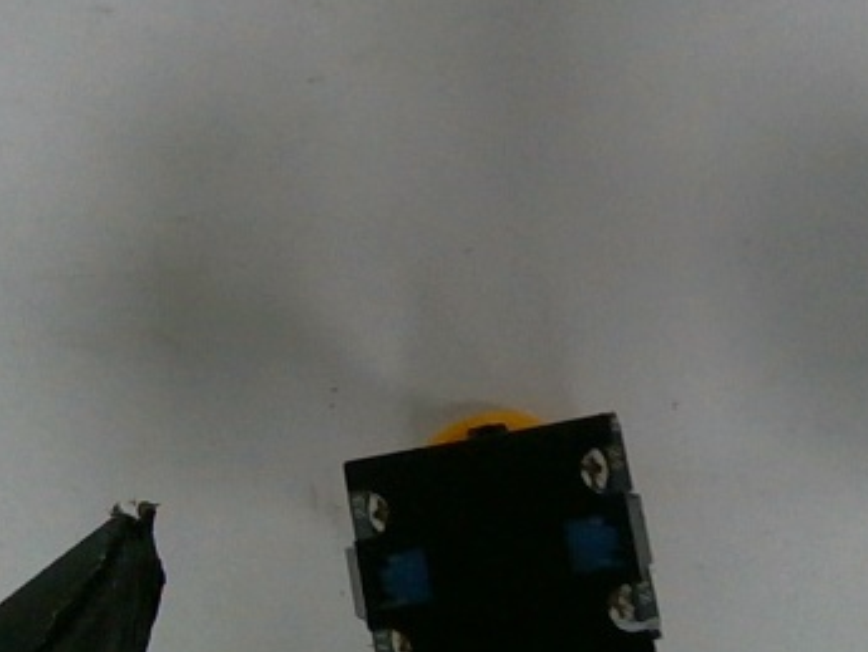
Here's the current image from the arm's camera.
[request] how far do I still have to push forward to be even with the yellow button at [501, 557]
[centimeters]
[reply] 1.0
